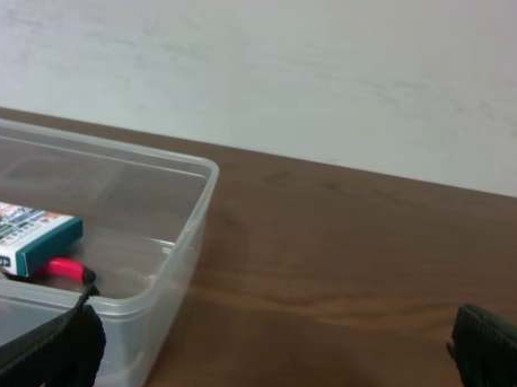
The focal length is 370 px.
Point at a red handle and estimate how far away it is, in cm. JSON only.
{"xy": [64, 269], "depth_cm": 30.8}
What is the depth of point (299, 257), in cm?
39.3
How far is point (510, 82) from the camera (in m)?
0.54
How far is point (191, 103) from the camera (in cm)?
58.5
